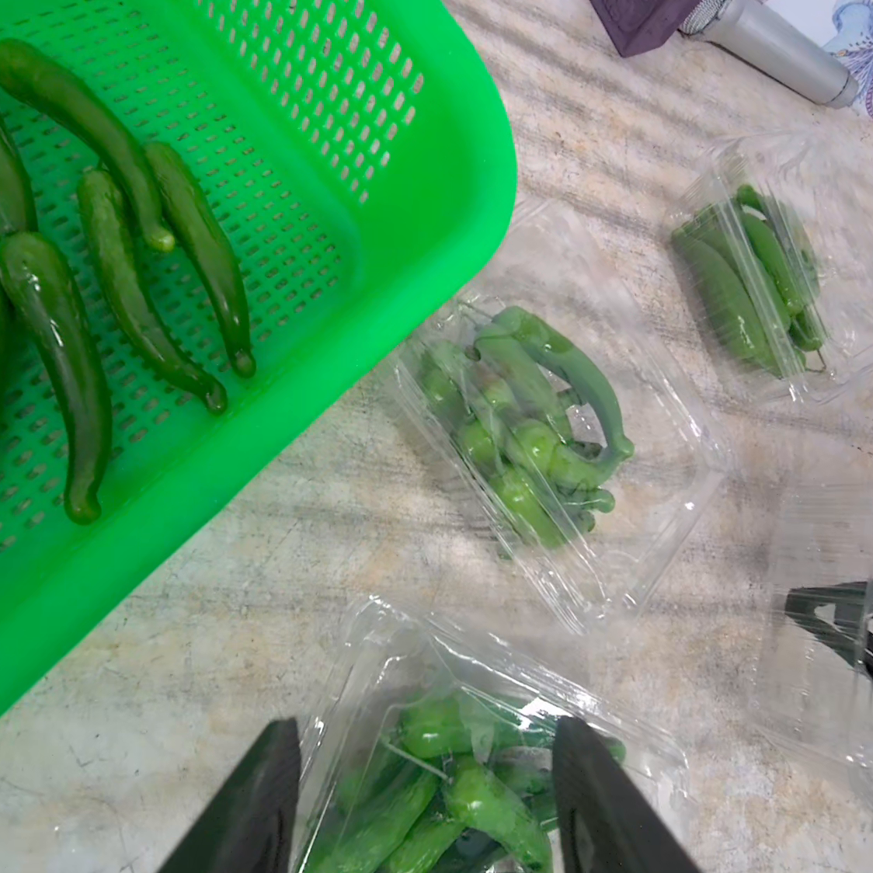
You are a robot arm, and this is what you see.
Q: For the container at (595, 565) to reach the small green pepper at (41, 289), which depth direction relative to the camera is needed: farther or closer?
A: Closer
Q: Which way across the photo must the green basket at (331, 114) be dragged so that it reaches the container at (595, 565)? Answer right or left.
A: Right
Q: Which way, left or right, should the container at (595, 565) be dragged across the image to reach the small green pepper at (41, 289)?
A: Left
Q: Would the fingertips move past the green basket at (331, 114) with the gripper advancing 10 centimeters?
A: No
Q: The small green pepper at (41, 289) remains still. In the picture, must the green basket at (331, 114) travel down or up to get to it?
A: Down
